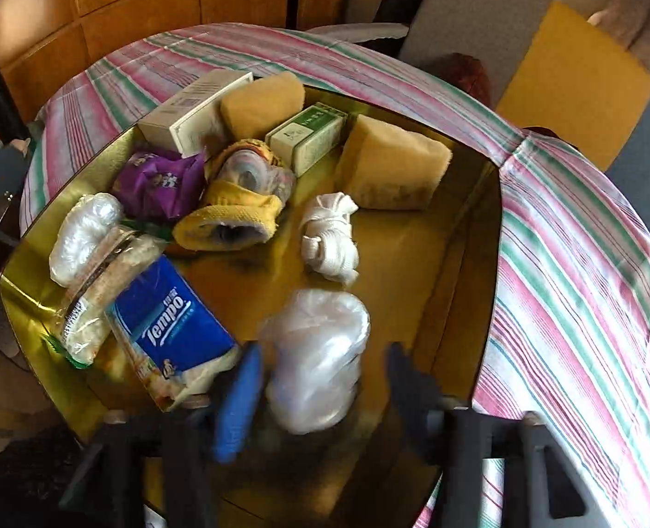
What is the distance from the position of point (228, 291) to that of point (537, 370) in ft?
0.757

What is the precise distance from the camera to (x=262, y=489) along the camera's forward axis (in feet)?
0.371

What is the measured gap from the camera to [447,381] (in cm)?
12.7

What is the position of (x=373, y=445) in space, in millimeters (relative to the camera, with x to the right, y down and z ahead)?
(27, 98, 130)

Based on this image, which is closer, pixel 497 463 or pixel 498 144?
pixel 497 463

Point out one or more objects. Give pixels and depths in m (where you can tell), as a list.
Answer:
- white knotted cloth (329, 236): 0.150 m
- gold tray (454, 245): 0.200 m
- clear plastic wad (319, 356)
- blue Tempo tissue pack (171, 324): 0.119 m

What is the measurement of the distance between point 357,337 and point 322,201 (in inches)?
3.33

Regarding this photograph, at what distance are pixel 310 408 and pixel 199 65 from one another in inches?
19.30

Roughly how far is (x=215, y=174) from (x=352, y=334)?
118 mm

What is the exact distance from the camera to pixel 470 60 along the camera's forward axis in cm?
59.7

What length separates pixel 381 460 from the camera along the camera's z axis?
0.410 ft

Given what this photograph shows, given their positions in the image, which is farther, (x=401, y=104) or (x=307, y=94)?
(x=401, y=104)

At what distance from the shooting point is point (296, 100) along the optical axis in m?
0.192

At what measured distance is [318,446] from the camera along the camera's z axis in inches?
5.06

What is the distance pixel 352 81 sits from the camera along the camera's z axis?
0.326m

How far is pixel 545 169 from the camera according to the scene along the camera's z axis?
285mm

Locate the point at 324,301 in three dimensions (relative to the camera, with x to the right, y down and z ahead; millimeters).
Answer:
(0, 16, 121)

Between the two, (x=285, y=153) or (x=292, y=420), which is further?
(x=285, y=153)
